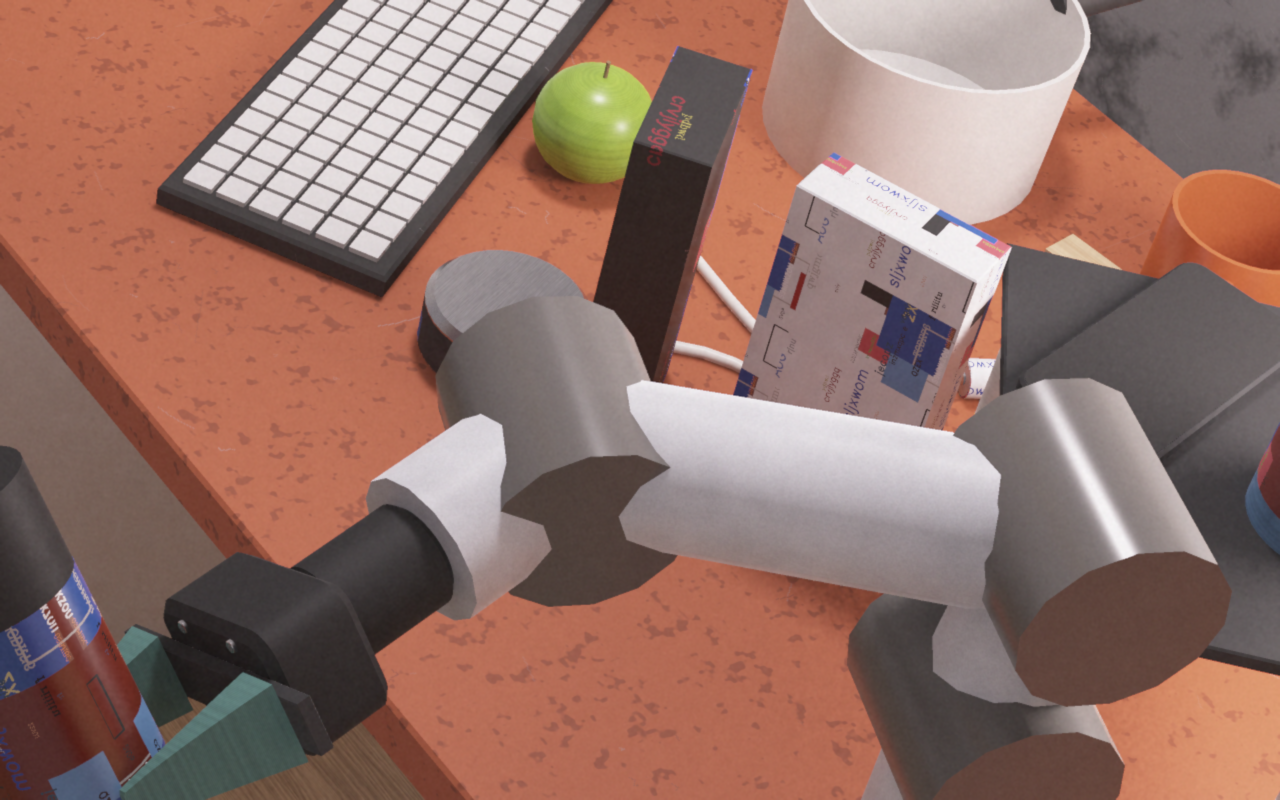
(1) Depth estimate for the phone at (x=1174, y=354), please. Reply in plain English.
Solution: It's about 1.2 m away.
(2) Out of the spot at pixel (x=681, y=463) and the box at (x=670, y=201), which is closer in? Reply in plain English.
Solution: the spot at pixel (x=681, y=463)
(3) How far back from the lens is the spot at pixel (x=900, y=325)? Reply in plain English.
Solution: Looks like 1.3 m.
